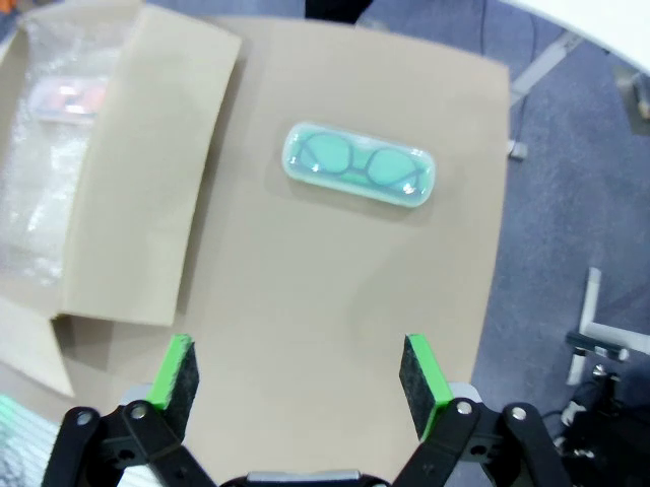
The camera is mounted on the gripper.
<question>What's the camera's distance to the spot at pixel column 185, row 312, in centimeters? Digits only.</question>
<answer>39.5</answer>
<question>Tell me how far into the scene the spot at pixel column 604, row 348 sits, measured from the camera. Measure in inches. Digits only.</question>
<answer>38.6</answer>
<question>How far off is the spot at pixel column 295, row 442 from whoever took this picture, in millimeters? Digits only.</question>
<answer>390</answer>
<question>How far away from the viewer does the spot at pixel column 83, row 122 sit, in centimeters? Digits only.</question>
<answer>38.0</answer>
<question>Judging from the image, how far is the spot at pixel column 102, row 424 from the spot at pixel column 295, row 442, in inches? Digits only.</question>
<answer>14.1</answer>
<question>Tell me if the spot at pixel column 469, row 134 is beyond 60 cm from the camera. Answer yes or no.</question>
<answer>no</answer>
